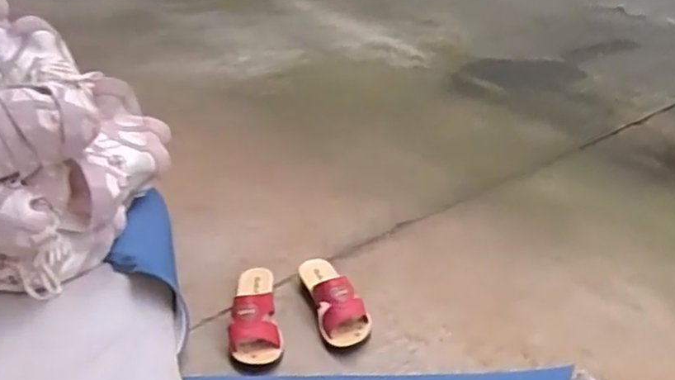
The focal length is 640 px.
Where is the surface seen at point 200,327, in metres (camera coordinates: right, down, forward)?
(-0.235, 0.238, 1.132)

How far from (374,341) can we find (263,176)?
1.873 feet

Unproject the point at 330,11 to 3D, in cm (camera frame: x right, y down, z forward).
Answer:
(-2.6, -71.0, 258.3)

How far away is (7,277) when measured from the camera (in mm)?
1182

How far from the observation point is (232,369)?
1.07m

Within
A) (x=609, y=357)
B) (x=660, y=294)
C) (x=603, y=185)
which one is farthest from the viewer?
(x=603, y=185)

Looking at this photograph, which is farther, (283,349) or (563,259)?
(563,259)

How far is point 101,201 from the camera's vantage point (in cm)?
118.2

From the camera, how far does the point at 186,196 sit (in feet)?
4.95

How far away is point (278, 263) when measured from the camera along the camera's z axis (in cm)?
128.7

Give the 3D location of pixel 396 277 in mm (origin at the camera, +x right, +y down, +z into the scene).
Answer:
(112, 164, 1211)

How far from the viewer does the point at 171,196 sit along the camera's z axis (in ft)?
4.94

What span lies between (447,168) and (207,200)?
574 millimetres

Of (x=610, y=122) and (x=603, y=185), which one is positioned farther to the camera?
(x=610, y=122)

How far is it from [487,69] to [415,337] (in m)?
1.26

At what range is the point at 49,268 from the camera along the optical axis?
1.19m

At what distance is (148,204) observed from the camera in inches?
53.85

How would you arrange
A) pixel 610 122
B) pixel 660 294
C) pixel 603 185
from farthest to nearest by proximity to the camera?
pixel 610 122
pixel 603 185
pixel 660 294

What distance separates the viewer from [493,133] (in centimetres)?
171.6

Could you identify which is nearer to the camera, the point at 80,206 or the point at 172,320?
the point at 172,320

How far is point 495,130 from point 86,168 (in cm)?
104.9

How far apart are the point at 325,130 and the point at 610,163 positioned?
731 mm

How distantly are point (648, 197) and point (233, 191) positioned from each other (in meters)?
0.96
